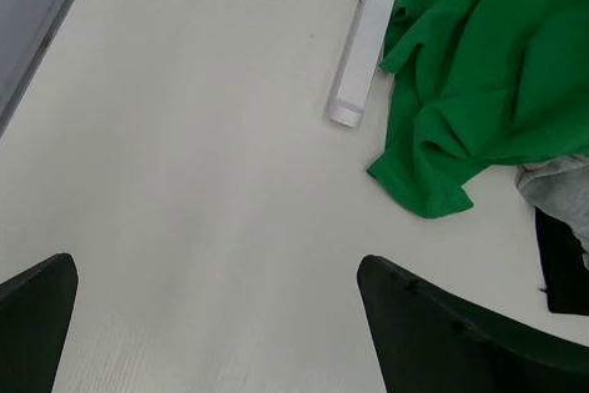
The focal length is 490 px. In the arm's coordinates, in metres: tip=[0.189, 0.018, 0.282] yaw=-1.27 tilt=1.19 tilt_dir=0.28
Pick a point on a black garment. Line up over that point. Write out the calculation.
Black garment: at (582, 291)
Going straight down, the gripper lands at: (206, 334)
Offset right in the image ≈ 0.337 m
Offset up in the image ≈ 0.040 m
Image right, in the arm's axes = (cos(yaw), sin(yaw)) = (cos(-1.27), sin(-1.27)) = (0.296, -0.955)
Image up, in the arm's axes = (-sin(yaw), cos(yaw)) = (0.955, 0.296)
Move = offset right × image right + offset up × image up = 0.337 × (0.296, -0.955) + 0.040 × (0.955, 0.296) = (0.138, -0.310) m
New position = tip + move = (0.189, 0.018) + (0.138, -0.310) = (0.327, -0.292) m
Length of the move = √(0.138² + (-0.310)²) = 0.339 m
Lined up before the move (within 0.02 m)? 0.339 ≥ 0.02, so no
